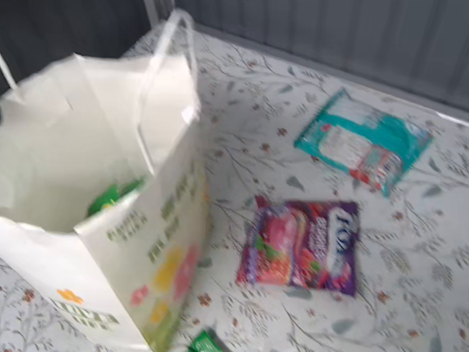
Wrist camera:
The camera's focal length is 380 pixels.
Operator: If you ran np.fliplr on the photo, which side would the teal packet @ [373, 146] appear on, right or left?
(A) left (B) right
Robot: (A) left
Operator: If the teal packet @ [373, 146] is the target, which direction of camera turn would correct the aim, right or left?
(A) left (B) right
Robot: (B) right
